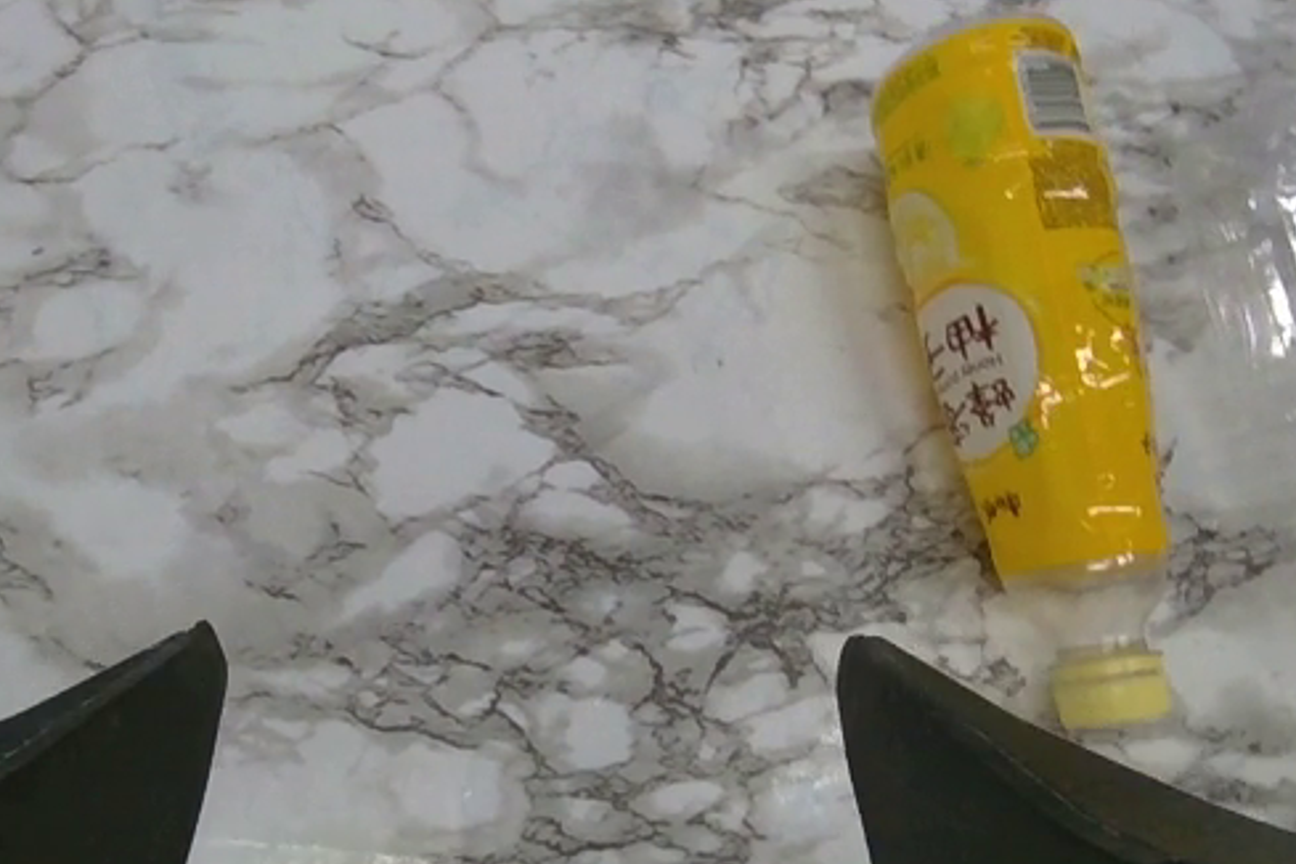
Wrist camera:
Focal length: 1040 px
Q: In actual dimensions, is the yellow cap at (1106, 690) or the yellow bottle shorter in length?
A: The yellow cap
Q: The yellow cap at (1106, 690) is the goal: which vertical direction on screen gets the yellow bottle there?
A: Down
